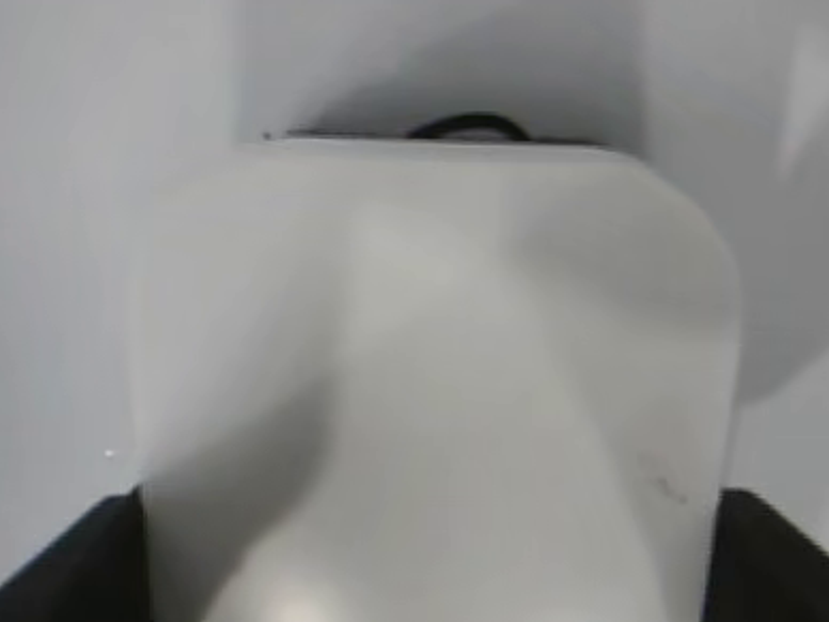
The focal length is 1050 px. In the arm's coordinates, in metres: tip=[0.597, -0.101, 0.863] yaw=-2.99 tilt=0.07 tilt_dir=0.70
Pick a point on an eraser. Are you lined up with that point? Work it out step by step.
Eraser: pixel (436, 507)
Where the gripper would land: (422, 562)
Offset right in the picture: about 0.001 m
Offset up in the picture: about 0.013 m
Picture right, in the arm's axes = (cos(yaw), sin(yaw)) = (cos(-2.99), sin(-2.99)) = (-0.989, -0.151)
Picture up, in the arm's axes = (-sin(yaw), cos(yaw)) = (0.151, -0.989)
Move = offset right * picture right + offset up * picture up = 0.001 * (-0.989, -0.151) + 0.013 * (0.151, -0.989) = (0.001, -0.013) m
New position = tip + move = (0.597, -0.101) + (0.001, -0.013) = (0.598, -0.114) m
Distance to move = sqrt(0.001^2 + (-0.013)^2) = 0.013 m
Lined up (within 0.02 m)? 0.013 < 0.02, so yes
